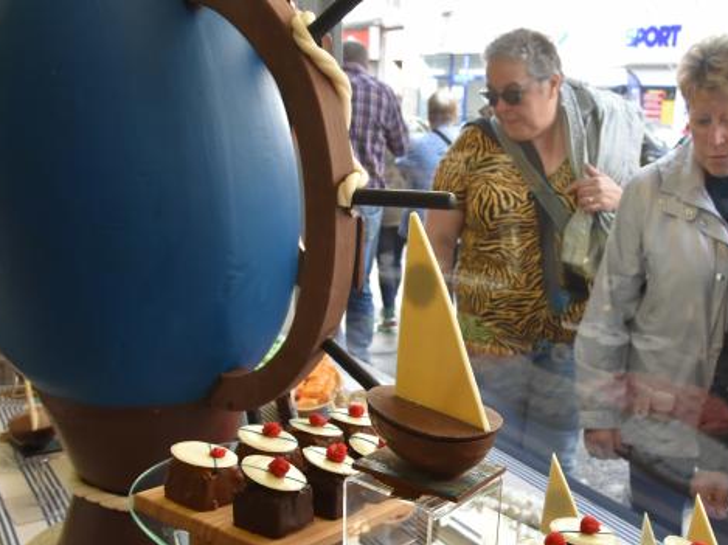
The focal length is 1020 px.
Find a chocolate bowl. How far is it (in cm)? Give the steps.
Position in the image: (429, 433)
Edge pixels: (367, 407), (485, 455)
Size in pixels = sqrt((485 - 367)^2 + (455 - 407)^2) = 127 px
Real size: about 11.2 cm
Distance from the camera = focal length * real size / size in pixels = 1020 * 11.2 / 127 = 90.0 cm
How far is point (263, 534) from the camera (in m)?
0.94
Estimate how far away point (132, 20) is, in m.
0.97
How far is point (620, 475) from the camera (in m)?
1.82
